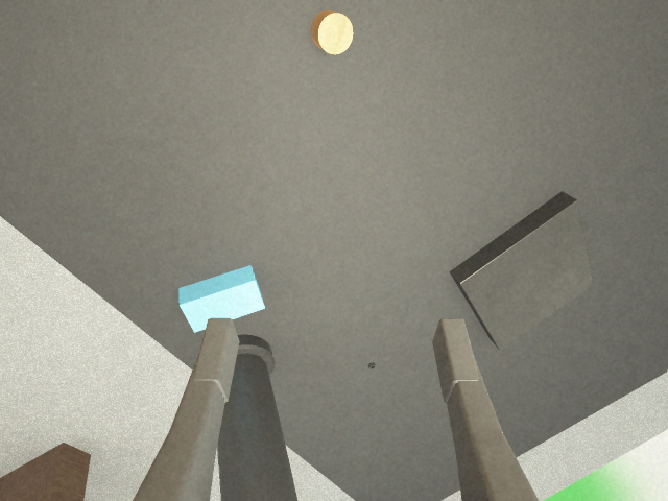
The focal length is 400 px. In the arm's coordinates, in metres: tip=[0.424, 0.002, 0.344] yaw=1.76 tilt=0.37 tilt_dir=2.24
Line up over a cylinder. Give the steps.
Cylinder: at (332, 31)
Spot straight below the gripper: (232, 104)
Offset right in the picture ≈ 0.081 m
Offset up in the picture ≈ 0.053 m
Picture right, in the arm's axes = (cos(yaw), sin(yaw)) = (cos(1.76), sin(1.76)) = (-0.188, 0.982)
Picture up, in the arm's axes = (-sin(yaw), cos(yaw)) = (-0.982, -0.188)
Move = offset right * picture right + offset up * picture up = 0.081 * (-0.188, 0.982) + 0.053 * (-0.982, -0.188) = (-0.067, 0.070) m
Target = tip + move = (0.424, 0.002) + (-0.067, 0.070) = (0.357, 0.072) m
Length of the move = sqrt((-0.067)^2 + 0.070^2) = 0.097 m
Already lined up (within 0.02 m)? 0.097 >= 0.02, so no
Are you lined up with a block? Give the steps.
Block: at (220, 297)
Spot straight below the gripper: (232, 104)
Offset right in the picture ≈ -0.043 m
Offset up in the picture ≈ -0.184 m
Picture right, in the arm's axes = (cos(yaw), sin(yaw)) = (cos(1.76), sin(1.76)) = (-0.188, 0.982)
Picture up, in the arm's axes = (-sin(yaw), cos(yaw)) = (-0.982, -0.188)
Move = offset right * picture right + offset up * picture up = -0.043 * (-0.188, 0.982) + (-0.184) * (-0.982, -0.188) = (0.189, -0.008) m
Target = tip + move = (0.424, 0.002) + (0.189, -0.008) = (0.613, -0.006) m
Length of the move = sqrt(0.189^2 + (-0.008)^2) = 0.189 m
Lined up (within 0.02 m)? 0.189 >= 0.02, so no
